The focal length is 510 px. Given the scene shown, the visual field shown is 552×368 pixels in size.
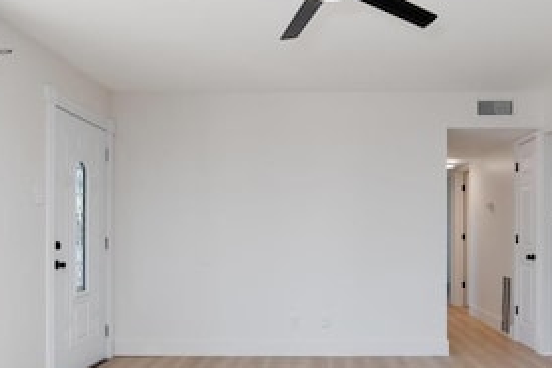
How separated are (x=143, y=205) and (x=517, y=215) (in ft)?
12.8

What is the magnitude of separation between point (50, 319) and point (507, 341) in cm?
438

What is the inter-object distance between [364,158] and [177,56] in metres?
1.92

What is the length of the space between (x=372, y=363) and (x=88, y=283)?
8.67 feet

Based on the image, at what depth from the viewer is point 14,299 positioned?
3.63 meters

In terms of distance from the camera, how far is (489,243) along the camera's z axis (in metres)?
6.36

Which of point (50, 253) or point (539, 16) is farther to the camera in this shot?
point (50, 253)

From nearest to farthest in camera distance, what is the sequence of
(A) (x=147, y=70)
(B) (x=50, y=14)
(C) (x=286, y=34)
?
(C) (x=286, y=34)
(B) (x=50, y=14)
(A) (x=147, y=70)

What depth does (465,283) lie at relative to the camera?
753 cm

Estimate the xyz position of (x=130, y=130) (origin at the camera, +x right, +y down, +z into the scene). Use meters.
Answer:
(-1.37, -0.49, 5.34)

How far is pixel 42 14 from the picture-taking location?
3.59m

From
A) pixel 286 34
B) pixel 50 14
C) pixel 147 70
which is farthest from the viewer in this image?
pixel 147 70

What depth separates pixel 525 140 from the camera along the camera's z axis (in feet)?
16.7

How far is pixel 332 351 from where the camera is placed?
4.79 m

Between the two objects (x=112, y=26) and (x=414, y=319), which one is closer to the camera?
(x=112, y=26)

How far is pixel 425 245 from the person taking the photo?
4.77m

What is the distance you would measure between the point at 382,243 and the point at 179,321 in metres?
2.13

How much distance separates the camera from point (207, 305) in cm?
505

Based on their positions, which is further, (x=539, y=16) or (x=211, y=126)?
(x=211, y=126)

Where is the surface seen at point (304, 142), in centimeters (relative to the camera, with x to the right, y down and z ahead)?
(33, -39, 508)

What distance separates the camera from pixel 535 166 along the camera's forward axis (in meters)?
4.80

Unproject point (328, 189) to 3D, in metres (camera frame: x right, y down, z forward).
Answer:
(0.56, 0.08, 4.99)

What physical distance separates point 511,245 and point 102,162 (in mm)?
4427
